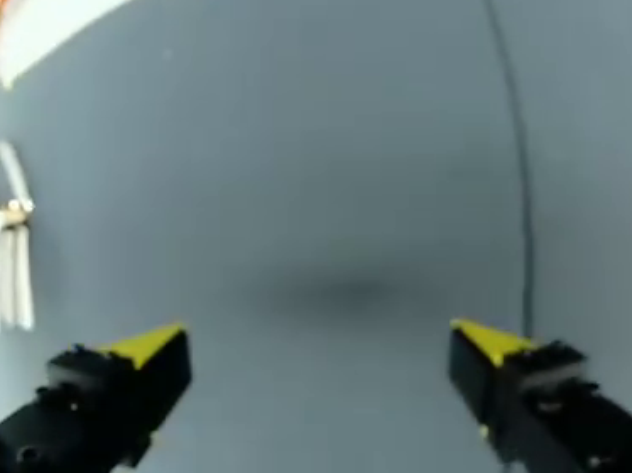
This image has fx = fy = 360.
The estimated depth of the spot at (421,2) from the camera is 19.2 centimetres.
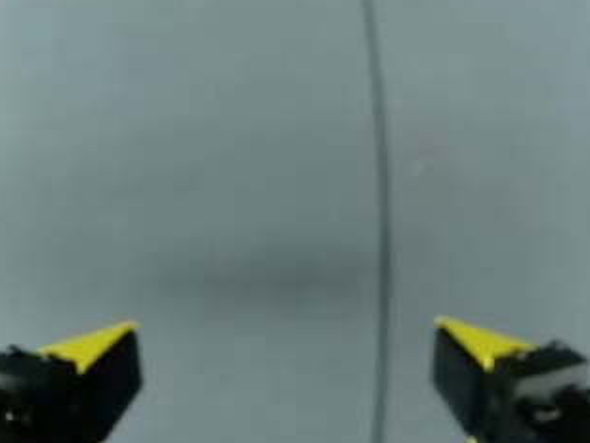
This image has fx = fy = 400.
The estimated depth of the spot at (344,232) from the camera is 24.1 centimetres.
